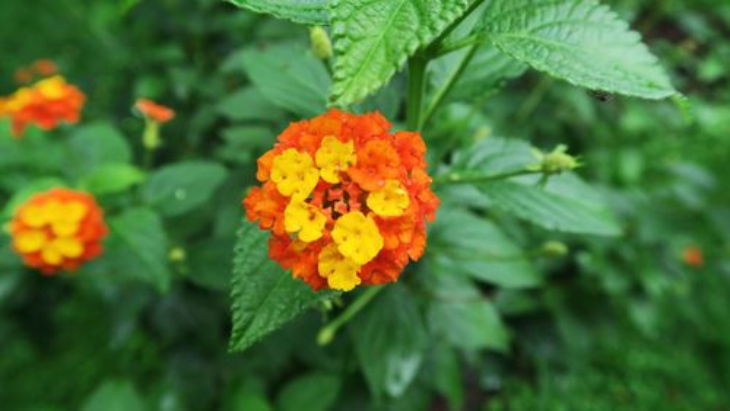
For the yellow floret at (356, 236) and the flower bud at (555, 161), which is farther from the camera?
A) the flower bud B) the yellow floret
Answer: A
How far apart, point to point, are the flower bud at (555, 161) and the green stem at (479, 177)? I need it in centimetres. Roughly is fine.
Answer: 2 cm.
